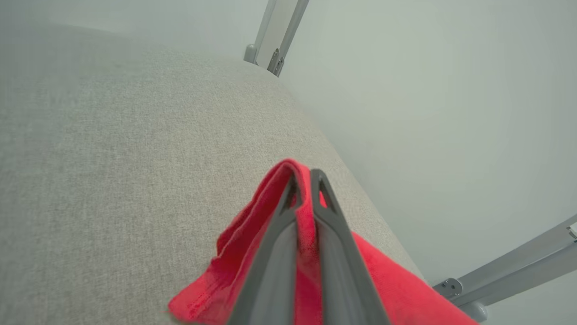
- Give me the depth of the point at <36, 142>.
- 218mm
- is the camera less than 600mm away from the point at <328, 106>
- No
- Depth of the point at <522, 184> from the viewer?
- 420mm
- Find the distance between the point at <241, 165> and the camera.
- 291mm
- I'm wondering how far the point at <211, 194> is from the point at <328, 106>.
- 651mm
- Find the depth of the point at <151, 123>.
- 281mm
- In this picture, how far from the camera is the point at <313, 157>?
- 370mm
